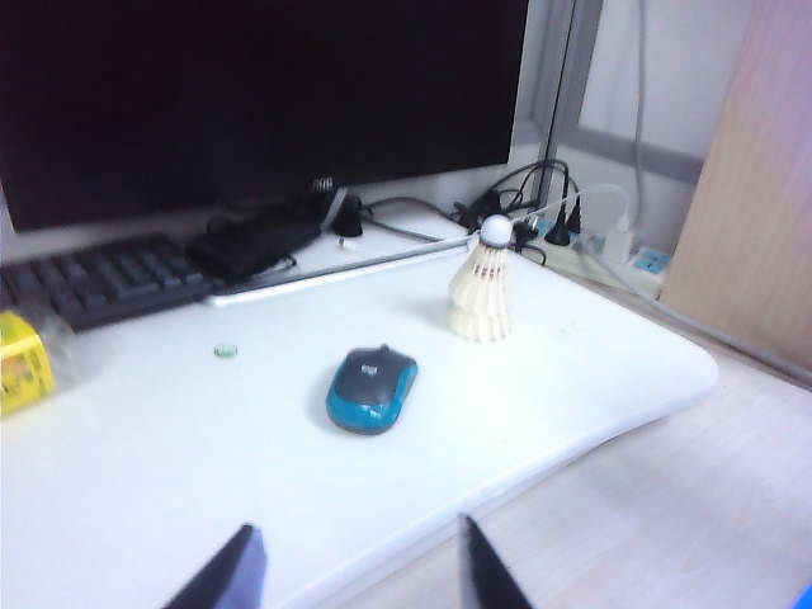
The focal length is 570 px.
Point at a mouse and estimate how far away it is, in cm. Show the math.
Location: (373, 379)
Edges: (336, 372), (401, 404)
Size in the image = √((401 − 336)² + (404 − 372)²) = 72 px
Physical size ≈ 5.2 cm
Depth = focal length × physical size / size in the image = 570 × 5.2 / 72 = 41.2 cm
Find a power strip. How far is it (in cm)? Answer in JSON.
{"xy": [647, 269], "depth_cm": 76.0}
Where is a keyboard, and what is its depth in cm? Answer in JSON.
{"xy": [99, 284], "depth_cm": 50.4}
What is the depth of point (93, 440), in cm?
38.0
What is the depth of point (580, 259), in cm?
79.2
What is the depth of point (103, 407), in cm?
40.8
